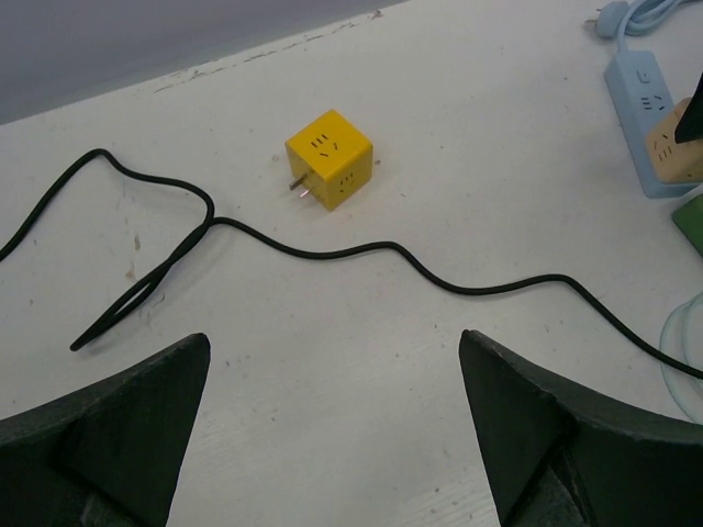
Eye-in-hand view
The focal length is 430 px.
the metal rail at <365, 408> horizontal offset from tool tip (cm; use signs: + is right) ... No metal rail in this image.
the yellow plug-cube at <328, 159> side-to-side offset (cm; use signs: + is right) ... -1.7
